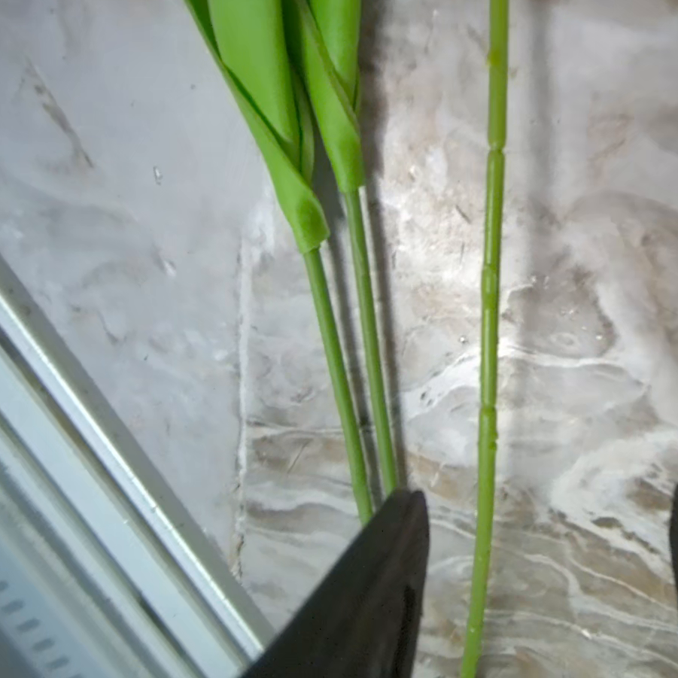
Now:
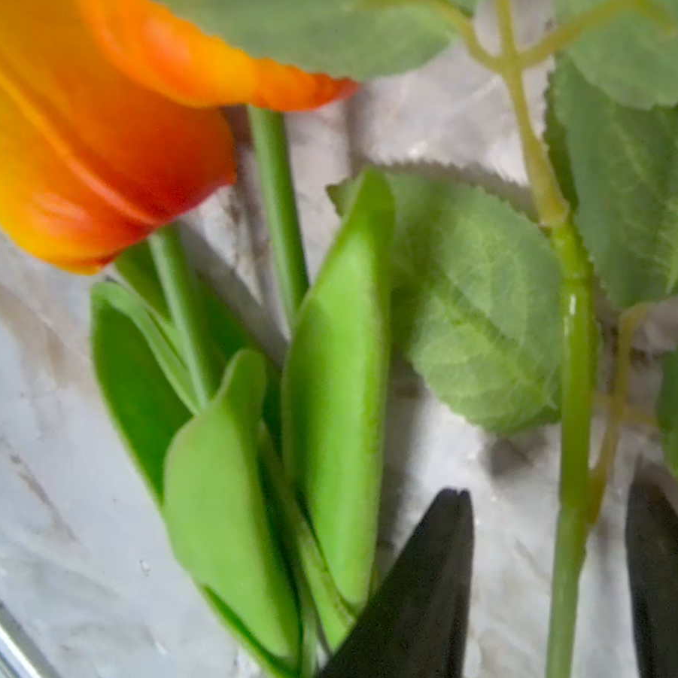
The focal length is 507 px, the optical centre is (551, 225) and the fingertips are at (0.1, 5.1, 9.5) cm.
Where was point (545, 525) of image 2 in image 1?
[486, 3]
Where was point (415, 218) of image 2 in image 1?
out of view
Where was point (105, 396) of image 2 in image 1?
out of view
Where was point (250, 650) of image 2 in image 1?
[257, 132]
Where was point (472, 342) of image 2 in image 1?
out of view
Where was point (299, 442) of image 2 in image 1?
out of view
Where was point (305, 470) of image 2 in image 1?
out of view
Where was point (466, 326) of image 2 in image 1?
out of view
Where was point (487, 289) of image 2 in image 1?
out of view
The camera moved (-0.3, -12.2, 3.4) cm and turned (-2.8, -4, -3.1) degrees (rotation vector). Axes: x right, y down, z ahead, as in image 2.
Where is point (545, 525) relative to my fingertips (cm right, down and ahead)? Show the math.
Same point in image 1: (486, 3)
Lens distortion: small
Without the rotation = (486, 3) rotated by (2.8, 4, 3.1) degrees = (534, -28)
Disparity in y = -28 - 525 = -553 px
Pixels from centre = -28 - 225 = -253 px
Depth = (focal length × move down - pixels from centre × move ahead) / disparity = (507 × (-12.2) - (-253) × 3.4) / (-553) = (-6185.4 - (-860.2)) / (-553) = -5325.2 / (-553) = 9.6 cm
Right of the camera ≈ -0.1 cm
Down from the camera ≈ 5.3 cm
From the fingertips = (right, down, depth) - fingertips = (-0.1, 5.3, 9.6) - (0.1, 5.1, 9.5) = (-0.2, 0.2, 0.1) cm
Is that point where the fingertips would close? yes
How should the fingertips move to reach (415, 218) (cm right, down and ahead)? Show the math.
Same point in image 1: out of view, so can't triangulate
Depth ≈ 8.4 cm
Right of the camera = (x - centre x) × depth / focal length = (415 - 551) × 8.4 / 507 = -2.3 cm
Down from the camera = (y - centre y) × depth / focal length = (218 - 225) × 8.4 / 507 = -0.1 cm
From the fingertips = (right, down, depth) - fingertips = (-2.3, -0.1, 8.4) - (0.1, 5.1, 9.5) = (-2.4, -5.2, -1.1) cm
Is that point where the fingertips would close? no
